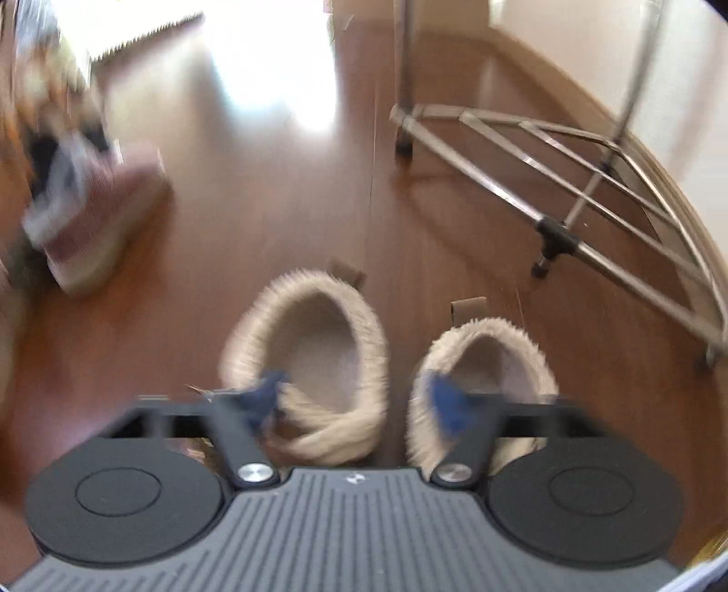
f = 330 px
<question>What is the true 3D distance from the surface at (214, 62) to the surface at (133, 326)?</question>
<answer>92.5 cm</answer>
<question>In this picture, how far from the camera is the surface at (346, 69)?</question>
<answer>64.3 cm</answer>
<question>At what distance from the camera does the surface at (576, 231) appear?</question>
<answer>34.8 cm</answer>
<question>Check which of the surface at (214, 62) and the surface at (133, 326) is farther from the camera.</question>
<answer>The surface at (214, 62)</answer>
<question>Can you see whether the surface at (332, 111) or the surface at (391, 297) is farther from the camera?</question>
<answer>The surface at (332, 111)</answer>
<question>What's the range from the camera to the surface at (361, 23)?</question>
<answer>100.8 cm</answer>
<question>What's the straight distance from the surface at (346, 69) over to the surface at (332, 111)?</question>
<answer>24.2 cm</answer>
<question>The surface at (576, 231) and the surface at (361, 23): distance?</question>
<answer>121.1 cm</answer>
